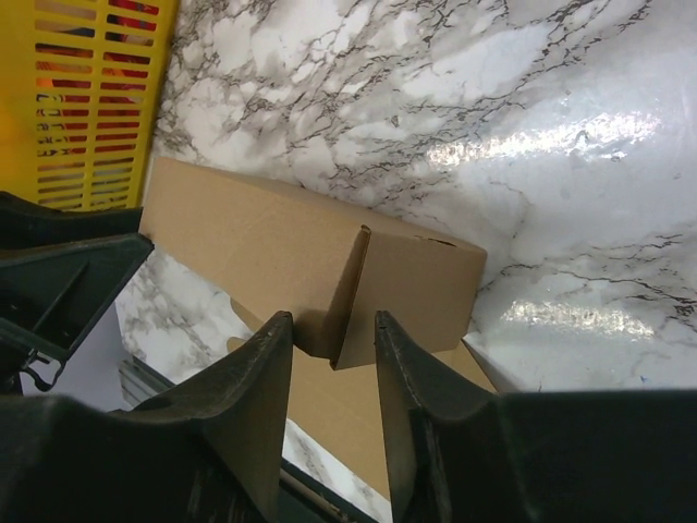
Relative to the end effector, the box near 286,247 falls on the left.
The box near 286,247 lies ahead of the gripper tips, along the gripper axis, by 0.03 m.
